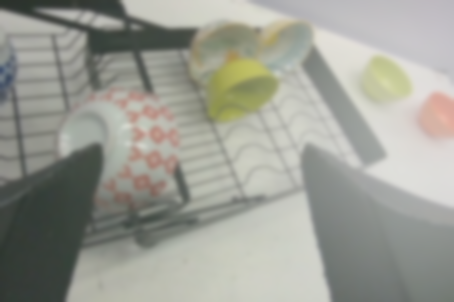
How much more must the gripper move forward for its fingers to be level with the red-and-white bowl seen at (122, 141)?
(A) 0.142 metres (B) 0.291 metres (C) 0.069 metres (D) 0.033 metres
(C)
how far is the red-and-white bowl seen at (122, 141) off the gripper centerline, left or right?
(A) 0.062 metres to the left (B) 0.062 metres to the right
(A)
